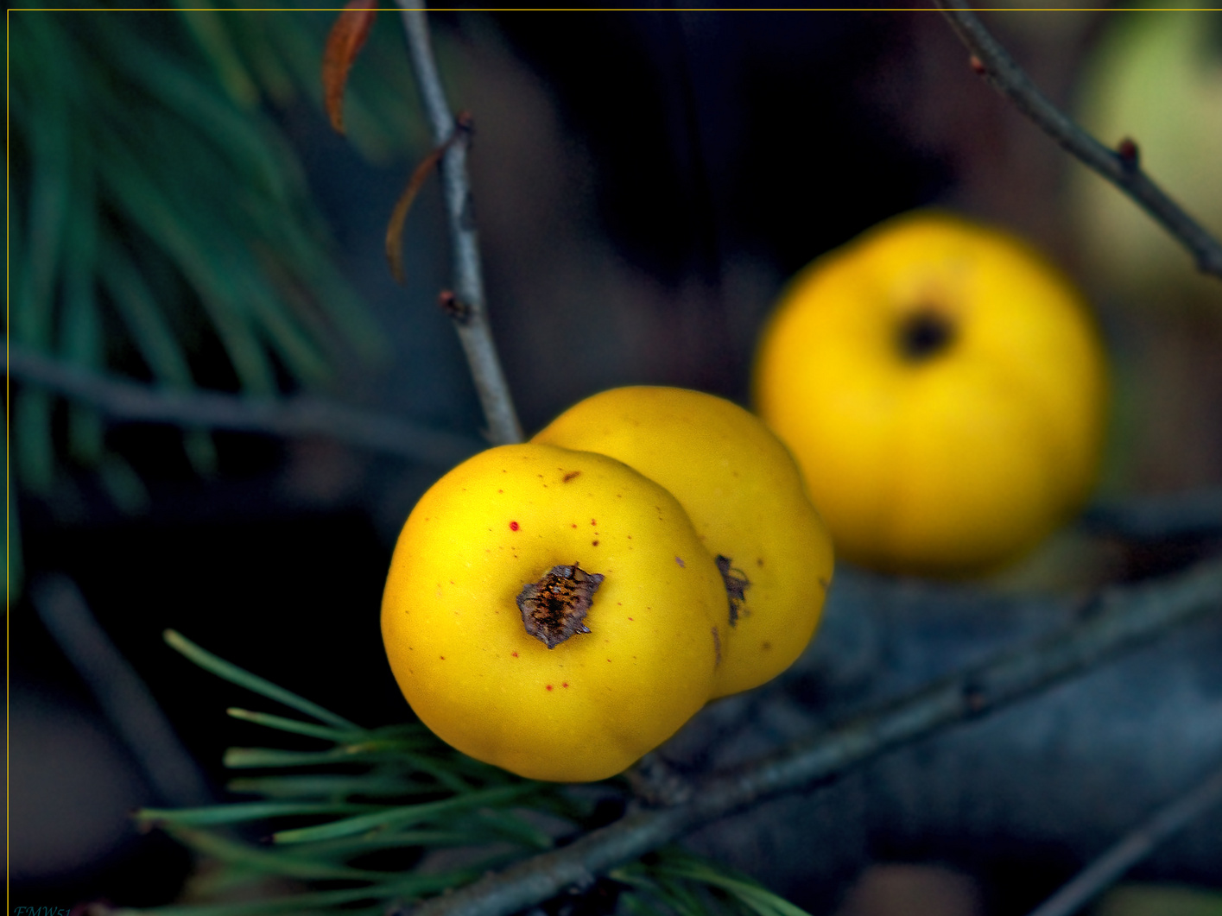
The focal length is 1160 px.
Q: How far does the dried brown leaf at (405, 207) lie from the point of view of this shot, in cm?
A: 14.0
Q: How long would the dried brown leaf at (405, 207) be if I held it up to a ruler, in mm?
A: 18
